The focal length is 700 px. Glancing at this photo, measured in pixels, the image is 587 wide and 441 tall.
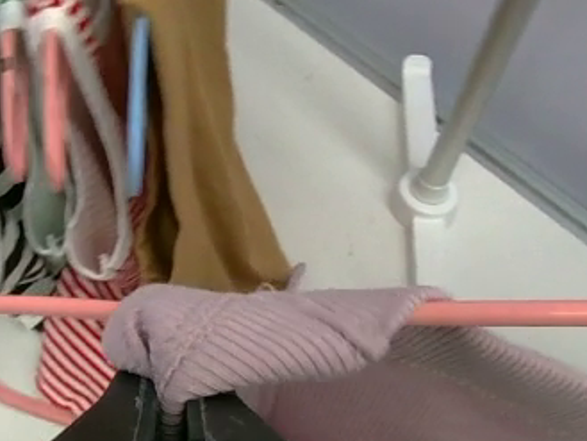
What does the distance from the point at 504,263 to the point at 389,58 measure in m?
0.305

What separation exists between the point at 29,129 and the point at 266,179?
0.396 m

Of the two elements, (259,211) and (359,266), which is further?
(359,266)

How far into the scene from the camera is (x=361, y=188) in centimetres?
69.3

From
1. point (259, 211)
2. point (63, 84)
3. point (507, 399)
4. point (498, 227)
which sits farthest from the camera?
point (498, 227)

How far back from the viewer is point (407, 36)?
2.709 ft

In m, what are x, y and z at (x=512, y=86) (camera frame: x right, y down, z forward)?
(0.220, -0.134, 0.759)

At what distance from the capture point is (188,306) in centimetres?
12.2

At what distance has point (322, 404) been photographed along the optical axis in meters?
0.178

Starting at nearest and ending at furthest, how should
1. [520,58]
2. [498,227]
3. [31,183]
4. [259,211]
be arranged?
[31,183], [259,211], [498,227], [520,58]

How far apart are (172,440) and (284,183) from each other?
60.0 cm

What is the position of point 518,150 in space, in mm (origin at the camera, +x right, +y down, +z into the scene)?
(236, -72, 791)

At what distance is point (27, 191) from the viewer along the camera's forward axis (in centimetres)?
38.8

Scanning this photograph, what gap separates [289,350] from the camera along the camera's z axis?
0.118 metres

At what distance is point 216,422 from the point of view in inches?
3.82

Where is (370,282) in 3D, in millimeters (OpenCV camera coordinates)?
(66, 56, 627)

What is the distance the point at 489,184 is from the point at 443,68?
0.167 m

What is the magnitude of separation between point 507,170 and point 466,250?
137 mm

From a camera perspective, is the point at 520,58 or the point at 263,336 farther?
the point at 520,58

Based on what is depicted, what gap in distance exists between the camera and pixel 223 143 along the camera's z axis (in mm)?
395

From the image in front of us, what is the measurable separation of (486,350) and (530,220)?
1.851 ft

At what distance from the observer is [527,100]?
2.478 ft
